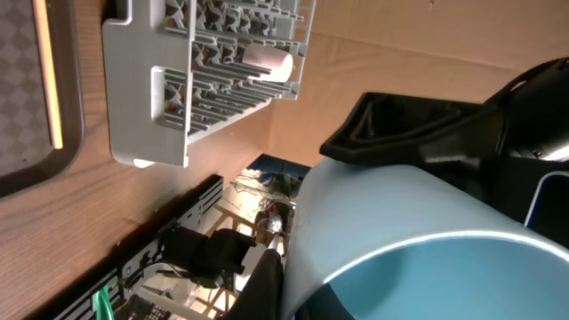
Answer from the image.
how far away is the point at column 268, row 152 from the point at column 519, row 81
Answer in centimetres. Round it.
86 centimetres.
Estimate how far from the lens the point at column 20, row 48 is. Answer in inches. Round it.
9 inches.
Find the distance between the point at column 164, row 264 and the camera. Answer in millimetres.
482 millimetres.
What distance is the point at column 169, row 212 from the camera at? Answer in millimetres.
511 millimetres.
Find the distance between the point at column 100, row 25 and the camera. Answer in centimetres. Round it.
29 centimetres.
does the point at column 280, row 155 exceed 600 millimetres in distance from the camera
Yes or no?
Yes.
